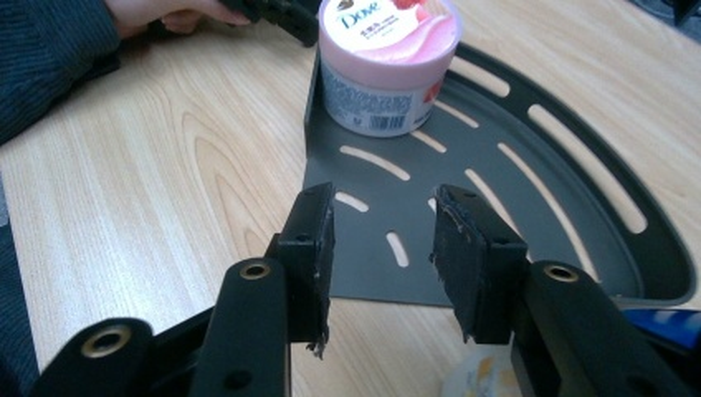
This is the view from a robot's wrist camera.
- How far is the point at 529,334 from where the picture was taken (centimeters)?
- around 7.0 centimeters
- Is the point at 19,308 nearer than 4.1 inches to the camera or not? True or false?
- false
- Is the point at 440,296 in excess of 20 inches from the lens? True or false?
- false
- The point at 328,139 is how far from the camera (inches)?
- around 10.7 inches
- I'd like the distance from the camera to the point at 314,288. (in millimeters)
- around 78 millimeters
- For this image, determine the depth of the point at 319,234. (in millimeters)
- around 80 millimeters
